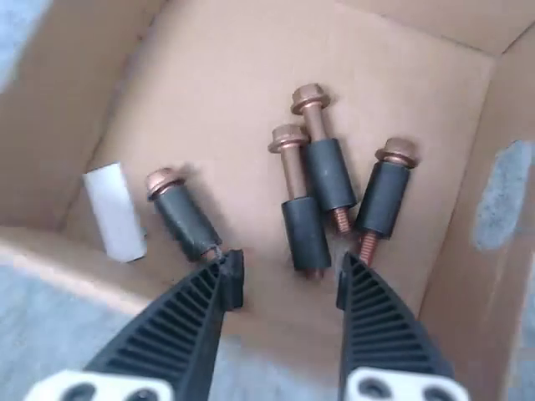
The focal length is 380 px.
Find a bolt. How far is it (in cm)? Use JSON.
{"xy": [288, 137], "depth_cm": 18.6}
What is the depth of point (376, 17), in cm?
21.3
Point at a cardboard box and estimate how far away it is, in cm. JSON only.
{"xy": [190, 91], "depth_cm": 20.3}
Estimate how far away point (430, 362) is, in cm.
8.3
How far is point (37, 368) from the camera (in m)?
0.18
